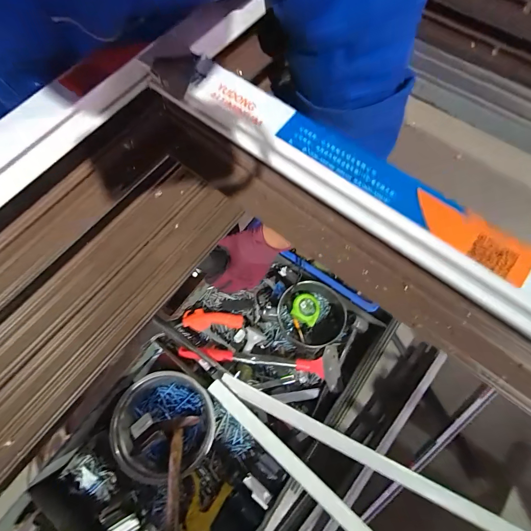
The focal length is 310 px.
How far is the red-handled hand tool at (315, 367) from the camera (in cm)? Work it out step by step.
Edge pixels: (177, 353), (338, 352)
Physical span parallel to the image plane ≈ 36.0 cm
Span in pixels = √((338 - 177)² + (353 - 352)²) = 161 px
Distance from the camera = focal length × physical span / span in pixels = 310 × 36.0 / 161 = 69.3 cm
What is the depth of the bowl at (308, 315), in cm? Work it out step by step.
Edge pixels: (277, 315), (347, 315)
Physical span parallel to the image plane ≈ 16.1 cm
Span in pixels = 347 - 277 = 70 px
Distance from the camera = focal length × physical span / span in pixels = 310 × 16.1 / 70 = 71.3 cm
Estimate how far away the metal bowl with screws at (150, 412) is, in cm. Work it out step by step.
Edge pixels: (162, 370), (162, 484)
Physical span parallel to the image plane ≈ 24.2 cm
Span in pixels = 484 - 370 = 114 px
Distance from the camera = focal length × physical span / span in pixels = 310 × 24.2 / 114 = 65.8 cm
